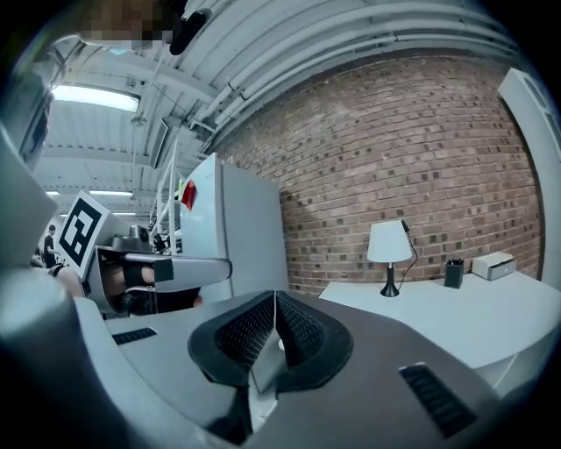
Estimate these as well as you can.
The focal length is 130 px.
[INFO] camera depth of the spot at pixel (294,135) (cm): 97.8
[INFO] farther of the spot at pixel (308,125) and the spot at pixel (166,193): spot at pixel (166,193)
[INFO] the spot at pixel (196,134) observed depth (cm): 144.0
